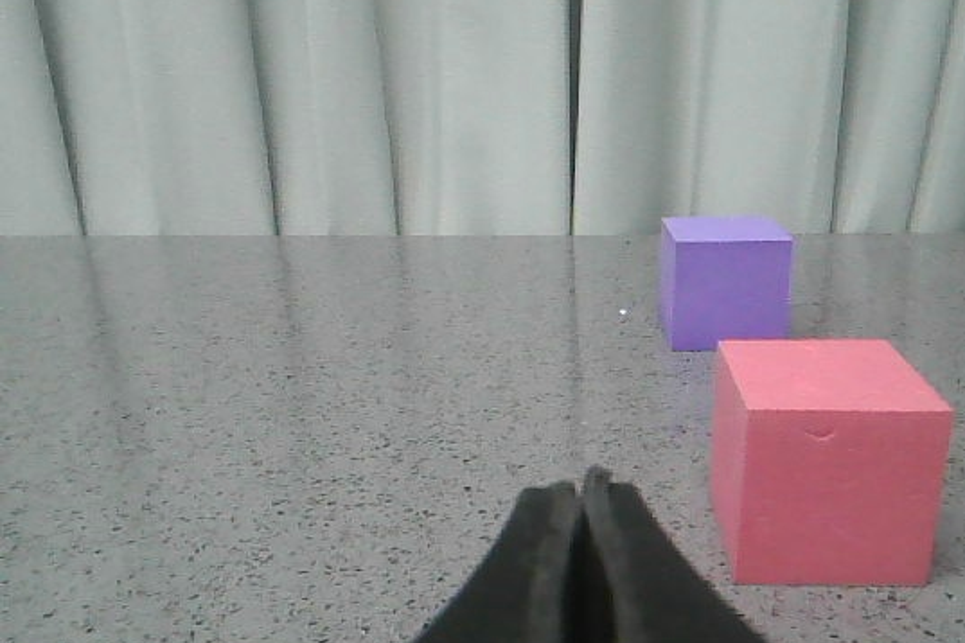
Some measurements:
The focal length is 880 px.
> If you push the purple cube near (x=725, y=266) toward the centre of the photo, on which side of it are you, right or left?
Right
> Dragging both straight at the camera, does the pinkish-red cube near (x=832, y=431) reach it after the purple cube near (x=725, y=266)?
No
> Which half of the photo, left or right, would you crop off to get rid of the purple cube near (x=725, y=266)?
Right
